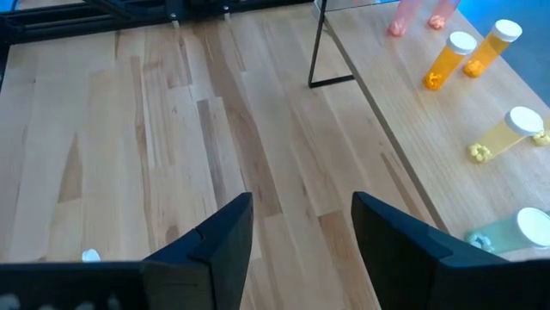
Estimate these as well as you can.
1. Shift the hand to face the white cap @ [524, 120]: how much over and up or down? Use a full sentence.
The in-plane displacement between the gripper axis and the white cap @ [524, 120] amounts to 0.194 m right and 0.001 m up.
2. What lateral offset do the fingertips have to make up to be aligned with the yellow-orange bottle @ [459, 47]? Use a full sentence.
To line the gripper up with the yellow-orange bottle @ [459, 47], it needs to move 0.166 m right.
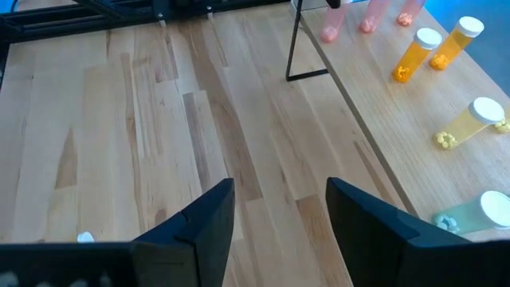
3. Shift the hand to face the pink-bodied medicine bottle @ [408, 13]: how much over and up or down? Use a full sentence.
The in-plane displacement between the gripper axis and the pink-bodied medicine bottle @ [408, 13] amounts to 0.206 m right and 0.103 m up.
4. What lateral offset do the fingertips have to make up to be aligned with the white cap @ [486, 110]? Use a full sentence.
To line the gripper up with the white cap @ [486, 110], it needs to move 0.194 m right.
